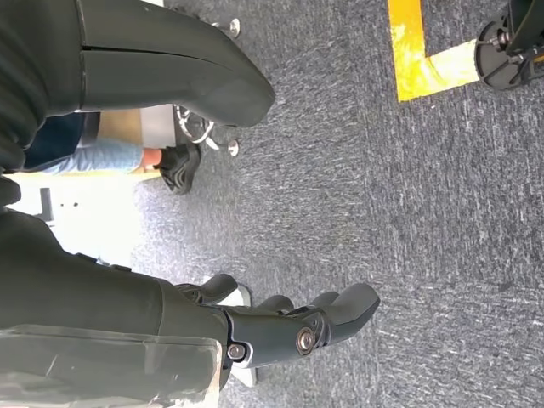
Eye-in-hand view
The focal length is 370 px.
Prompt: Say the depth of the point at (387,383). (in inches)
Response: 30.7 inches

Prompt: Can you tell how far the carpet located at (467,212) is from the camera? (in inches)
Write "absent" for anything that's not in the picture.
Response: 23.8 inches

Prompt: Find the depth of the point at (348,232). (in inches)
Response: 32.6 inches

